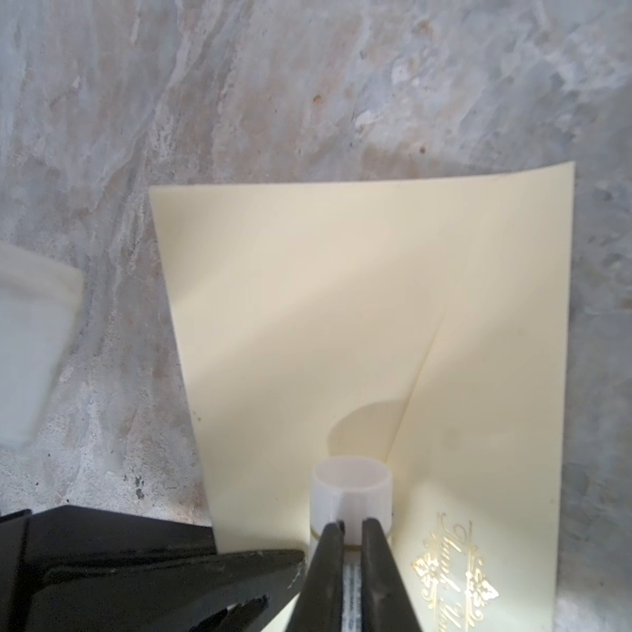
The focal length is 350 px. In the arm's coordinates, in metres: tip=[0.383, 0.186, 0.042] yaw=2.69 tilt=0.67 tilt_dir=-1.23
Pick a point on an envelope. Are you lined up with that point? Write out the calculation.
Envelope: pixel (368, 306)
Where the gripper would land if lowered straight down: (383, 499)
Offset right in the picture ~ -0.002 m
Offset up in the picture ~ 0.060 m
Picture right, in the arm's axes = (cos(yaw), sin(yaw)) = (cos(2.69), sin(2.69)) = (-0.900, 0.436)
Picture up, in the arm's axes = (-sin(yaw), cos(yaw)) = (-0.436, -0.900)
Move = offset right * picture right + offset up * picture up = -0.002 * (-0.900, 0.436) + 0.060 * (-0.436, -0.900) = (-0.024, -0.055) m
Goal = tip + move = (0.383, 0.186) + (-0.024, -0.055) = (0.359, 0.131) m
Distance to move = sqrt((-0.024)**2 + (-0.055)**2) = 0.060 m
Lined up (within 0.02 m)? 0.060 >= 0.02, so no
